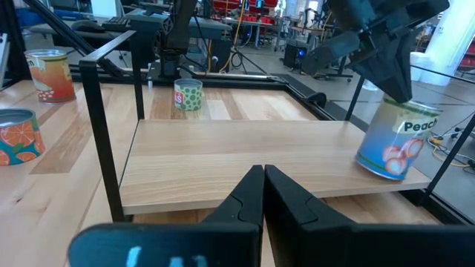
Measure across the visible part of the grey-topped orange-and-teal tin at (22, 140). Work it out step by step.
Actual span ≈ 7.6 cm
Opposite edges: (22, 109), (22, 162)
Span in the image = 162 - 109 = 53 px
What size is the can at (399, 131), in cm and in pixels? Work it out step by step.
Actual span ≈ 10.7 cm
Opposite edges: (378, 174), (414, 101)
Span in the image = sqrt((414 - 378)^2 + (174 - 101)^2) = 81 px
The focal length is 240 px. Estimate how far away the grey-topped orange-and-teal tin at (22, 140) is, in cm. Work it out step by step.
Depth = focal length * actual span / span in the image = 240 * 7.6 / 53 = 34.4 cm
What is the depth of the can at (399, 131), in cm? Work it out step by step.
Depth = focal length * actual span / span in the image = 240 * 10.7 / 81 = 31.7 cm
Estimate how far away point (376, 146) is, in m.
0.325
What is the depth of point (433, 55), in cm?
429.8
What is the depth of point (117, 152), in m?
0.386
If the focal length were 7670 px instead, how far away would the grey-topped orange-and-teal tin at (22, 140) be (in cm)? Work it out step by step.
Depth = focal length * actual span / span in the image = 7670 * 7.6 / 53 = 1099.8 cm
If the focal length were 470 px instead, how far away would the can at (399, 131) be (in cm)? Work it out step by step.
Depth = focal length * actual span / span in the image = 470 * 10.7 / 81 = 62.1 cm
